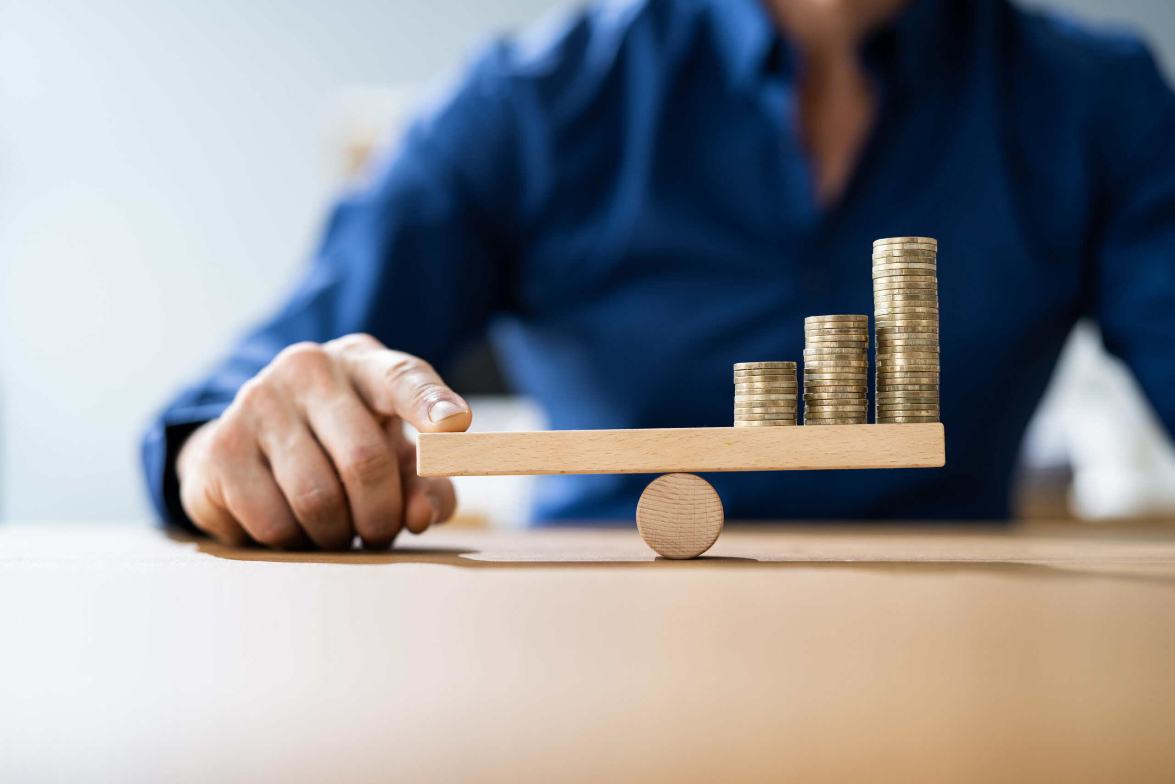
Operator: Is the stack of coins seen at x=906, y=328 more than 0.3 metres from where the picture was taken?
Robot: yes
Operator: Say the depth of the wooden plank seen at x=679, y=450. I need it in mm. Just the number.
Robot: 475
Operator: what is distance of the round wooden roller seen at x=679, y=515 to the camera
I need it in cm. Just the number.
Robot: 48.3
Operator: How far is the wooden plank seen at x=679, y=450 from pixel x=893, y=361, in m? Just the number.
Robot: 0.089
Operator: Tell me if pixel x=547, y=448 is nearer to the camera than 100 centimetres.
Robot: yes
